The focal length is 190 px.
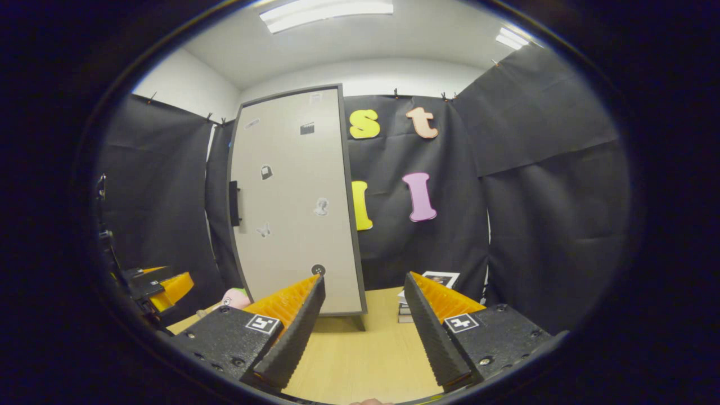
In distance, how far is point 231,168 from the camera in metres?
0.404

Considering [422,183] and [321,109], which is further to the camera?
[422,183]

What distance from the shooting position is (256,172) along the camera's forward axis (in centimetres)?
40.4

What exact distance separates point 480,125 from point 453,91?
496mm

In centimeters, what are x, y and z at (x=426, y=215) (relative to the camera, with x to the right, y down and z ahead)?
(31.6, 4.8, 84.1)

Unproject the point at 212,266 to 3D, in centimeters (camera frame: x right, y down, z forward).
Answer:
(-84.7, 38.3, 71.4)

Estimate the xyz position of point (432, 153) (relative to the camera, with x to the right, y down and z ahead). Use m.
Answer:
(0.377, -0.321, 0.865)

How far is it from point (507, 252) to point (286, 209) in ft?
3.225

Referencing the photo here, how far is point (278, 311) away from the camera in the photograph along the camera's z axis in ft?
0.273

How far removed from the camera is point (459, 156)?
849 millimetres

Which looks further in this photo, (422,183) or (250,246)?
(422,183)

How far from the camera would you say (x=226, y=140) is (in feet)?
2.677

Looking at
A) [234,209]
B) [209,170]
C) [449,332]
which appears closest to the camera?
[449,332]

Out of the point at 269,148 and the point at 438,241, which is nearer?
the point at 269,148

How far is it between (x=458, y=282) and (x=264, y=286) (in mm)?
930

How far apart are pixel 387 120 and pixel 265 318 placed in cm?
106.3

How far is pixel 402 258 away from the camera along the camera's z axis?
83.9 cm

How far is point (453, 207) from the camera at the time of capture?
0.842 meters

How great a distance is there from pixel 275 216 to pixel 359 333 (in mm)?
482

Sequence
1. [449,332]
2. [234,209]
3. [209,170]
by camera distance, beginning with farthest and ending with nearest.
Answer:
[209,170], [234,209], [449,332]

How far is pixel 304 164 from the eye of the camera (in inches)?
15.94

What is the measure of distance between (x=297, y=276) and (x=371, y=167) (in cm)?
67.6

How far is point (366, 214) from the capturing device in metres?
0.852
